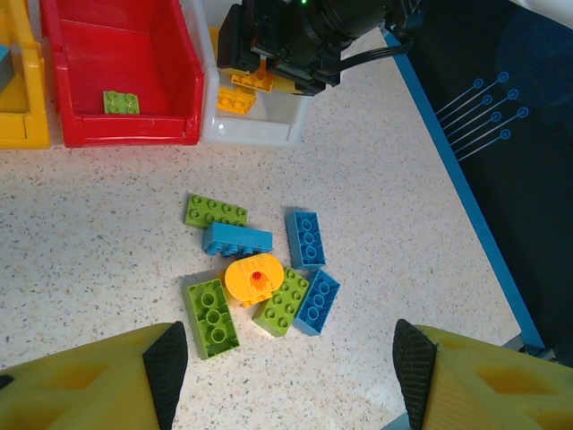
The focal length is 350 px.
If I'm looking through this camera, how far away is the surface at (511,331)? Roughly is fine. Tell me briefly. Around 0.55 metres.
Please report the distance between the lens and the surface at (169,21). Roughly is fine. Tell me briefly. About 0.36 metres.
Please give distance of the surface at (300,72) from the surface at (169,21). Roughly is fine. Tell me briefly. Straight line: 0.15 metres.
